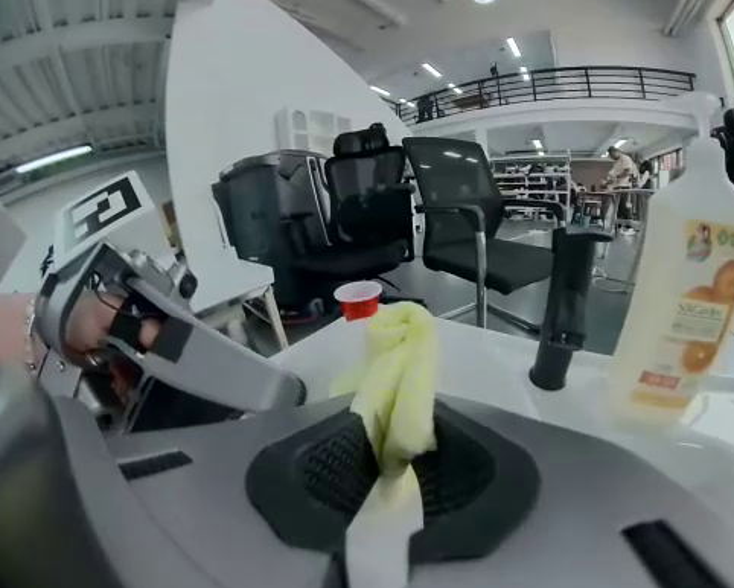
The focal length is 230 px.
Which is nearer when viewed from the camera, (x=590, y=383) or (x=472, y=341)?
(x=590, y=383)

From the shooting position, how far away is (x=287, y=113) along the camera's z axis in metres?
2.015

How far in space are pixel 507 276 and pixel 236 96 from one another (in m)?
2.801

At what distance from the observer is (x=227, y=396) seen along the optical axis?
0.325 ft

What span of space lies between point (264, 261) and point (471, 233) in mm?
1132

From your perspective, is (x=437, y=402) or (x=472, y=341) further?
(x=472, y=341)

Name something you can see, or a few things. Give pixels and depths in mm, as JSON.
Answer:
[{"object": "cloth", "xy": [393, 402], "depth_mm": 86}]

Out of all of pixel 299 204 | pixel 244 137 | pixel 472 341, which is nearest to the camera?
pixel 472 341

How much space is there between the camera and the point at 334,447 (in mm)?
70

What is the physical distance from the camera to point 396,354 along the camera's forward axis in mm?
95

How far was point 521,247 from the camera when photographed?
2.702 ft

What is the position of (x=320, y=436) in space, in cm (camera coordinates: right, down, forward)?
(-1.6, 4.5, 6.7)

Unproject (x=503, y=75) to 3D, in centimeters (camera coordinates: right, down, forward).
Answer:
(280.0, -476.9, 316.8)

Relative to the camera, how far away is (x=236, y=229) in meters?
1.318

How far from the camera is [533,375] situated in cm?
22.0

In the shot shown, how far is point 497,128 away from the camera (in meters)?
3.943

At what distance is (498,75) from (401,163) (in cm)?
530.6

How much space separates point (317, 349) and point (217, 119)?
2526mm
